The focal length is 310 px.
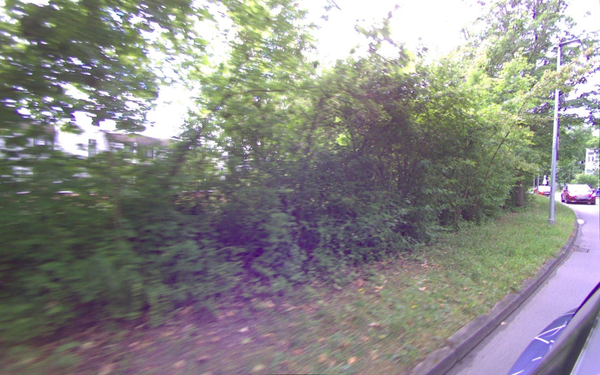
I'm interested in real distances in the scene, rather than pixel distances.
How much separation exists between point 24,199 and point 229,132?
2.38 meters

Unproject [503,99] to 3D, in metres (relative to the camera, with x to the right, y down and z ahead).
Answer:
(5.88, -2.29, 8.78)

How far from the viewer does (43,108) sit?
9.32 ft

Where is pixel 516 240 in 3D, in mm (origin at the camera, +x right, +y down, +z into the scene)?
(5124, 1266, 7222)

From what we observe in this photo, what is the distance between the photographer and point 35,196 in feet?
8.62

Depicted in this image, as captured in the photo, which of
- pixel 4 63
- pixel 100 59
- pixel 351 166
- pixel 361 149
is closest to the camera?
pixel 100 59

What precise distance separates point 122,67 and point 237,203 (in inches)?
84.5

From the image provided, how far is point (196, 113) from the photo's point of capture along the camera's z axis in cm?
361

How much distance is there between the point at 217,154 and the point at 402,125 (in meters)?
3.40

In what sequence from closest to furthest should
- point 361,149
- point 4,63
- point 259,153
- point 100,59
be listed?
point 100,59
point 4,63
point 259,153
point 361,149

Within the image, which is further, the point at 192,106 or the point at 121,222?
the point at 192,106

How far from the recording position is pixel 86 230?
2872 millimetres

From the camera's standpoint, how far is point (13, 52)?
238cm

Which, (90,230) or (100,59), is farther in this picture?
(90,230)

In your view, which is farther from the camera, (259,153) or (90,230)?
(259,153)

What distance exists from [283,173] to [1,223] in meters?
3.13

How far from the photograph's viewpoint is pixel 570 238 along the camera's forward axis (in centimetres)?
802

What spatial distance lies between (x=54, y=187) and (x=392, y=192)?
601 centimetres

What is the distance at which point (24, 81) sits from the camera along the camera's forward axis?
3156 millimetres

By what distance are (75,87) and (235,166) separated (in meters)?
1.79

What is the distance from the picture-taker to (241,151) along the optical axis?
4.23 m

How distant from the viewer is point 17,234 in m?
2.43

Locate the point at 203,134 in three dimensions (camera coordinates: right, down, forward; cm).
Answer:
(-122, -63, 409)
